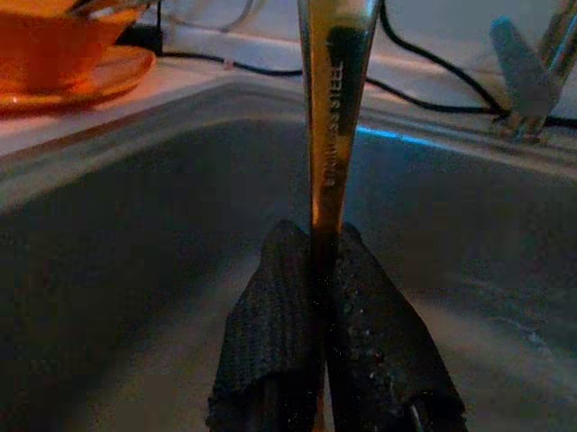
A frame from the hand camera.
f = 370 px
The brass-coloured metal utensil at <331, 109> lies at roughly 66 mm from the camera.
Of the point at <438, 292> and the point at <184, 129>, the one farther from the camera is the point at <438, 292>.
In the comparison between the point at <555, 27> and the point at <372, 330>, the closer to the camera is the point at <372, 330>.
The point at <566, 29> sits 259 mm from the camera.
